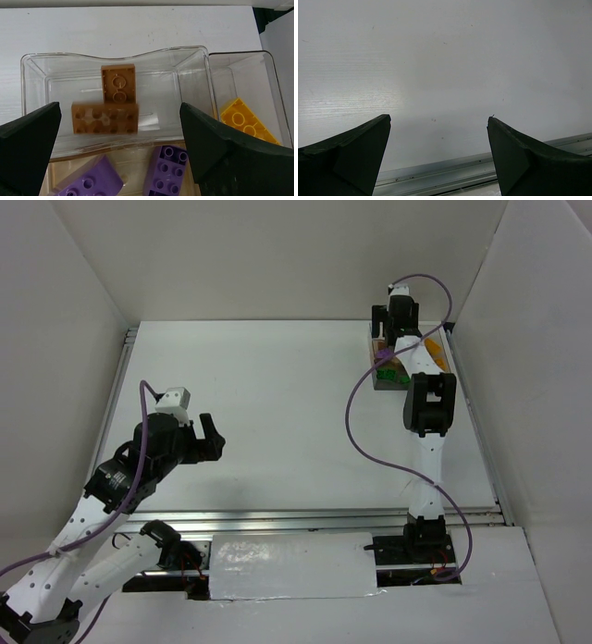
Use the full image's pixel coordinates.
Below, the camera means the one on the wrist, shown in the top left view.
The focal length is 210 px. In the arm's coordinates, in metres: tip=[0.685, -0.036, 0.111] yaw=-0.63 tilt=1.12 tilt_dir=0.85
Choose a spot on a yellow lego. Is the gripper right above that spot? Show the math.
Yellow lego: at (246, 120)
Going straight down, the gripper lands at: (113, 113)
Error right in the image ~ 0.135 m
Error up in the image ~ -0.007 m
Image right, in the arm's axes = (cos(yaw), sin(yaw)) = (cos(-0.63), sin(-0.63)) = (0.808, -0.589)
Image up, in the arm's axes = (-sin(yaw), cos(yaw)) = (0.589, 0.808)
Move = error right * image right + error up * image up = 0.135 * (0.808, -0.589) + (-0.007) * (0.589, 0.808) = (0.105, -0.085) m
Goal = tip + move = (0.685, -0.036) + (0.105, -0.085) = (0.790, -0.121) m
Length of the move = sqrt(0.105**2 + (-0.085)**2) = 0.135 m
Lined up (within 0.02 m)? 0.135 >= 0.02, so no
